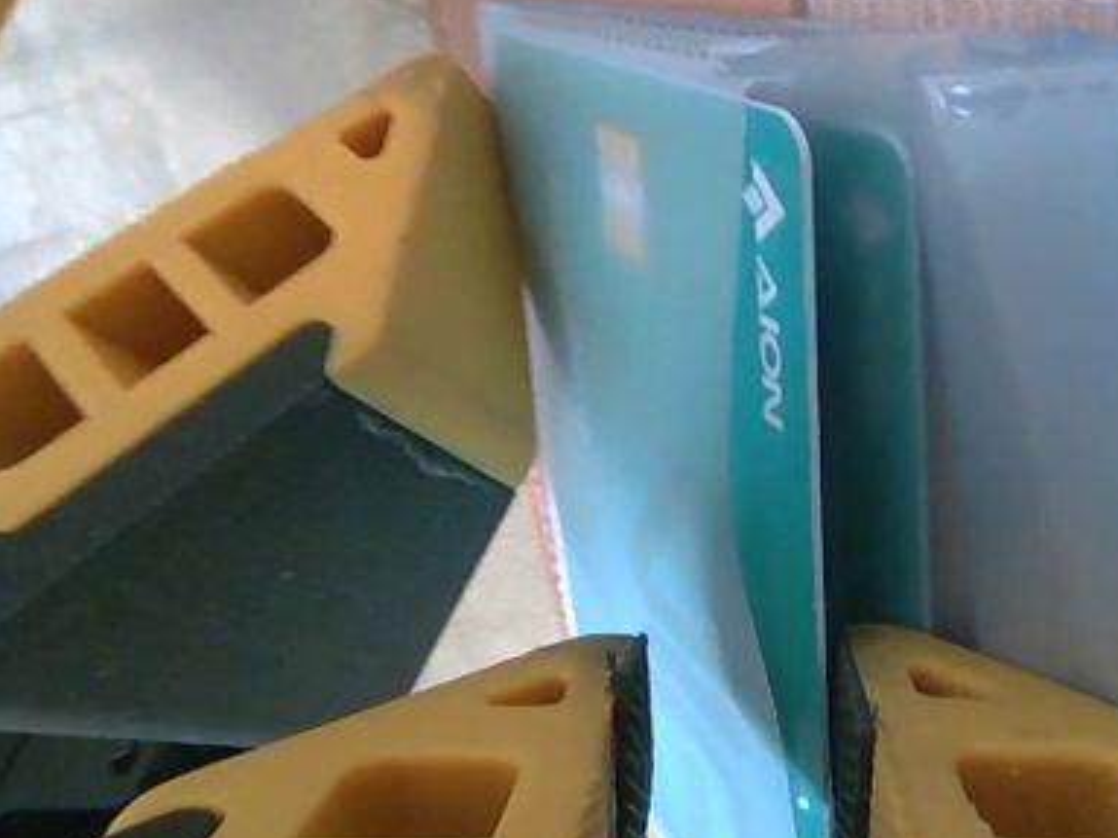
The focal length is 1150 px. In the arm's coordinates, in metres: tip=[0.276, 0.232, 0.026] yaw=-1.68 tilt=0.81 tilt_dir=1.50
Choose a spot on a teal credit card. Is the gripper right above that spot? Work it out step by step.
Teal credit card: at (684, 389)
Where the gripper would land: (761, 665)
Error right in the image ≈ -0.013 m
Error up in the image ≈ 0.020 m
Image right, in the arm's axes = (cos(yaw), sin(yaw)) = (cos(-1.68), sin(-1.68)) = (-0.109, -0.994)
Image up, in the arm's axes = (-sin(yaw), cos(yaw)) = (0.994, -0.109)
Move = error right · image right + error up · image up = -0.013 · (-0.109, -0.994) + 0.020 · (0.994, -0.109) = (0.021, 0.011) m
Target = tip + move = (0.276, 0.232) + (0.021, 0.011) = (0.297, 0.243) m
Length of the move = √(0.021² + 0.011²) = 0.024 m
Lined up (within 0.02 m)? 0.024 ≥ 0.02, so no
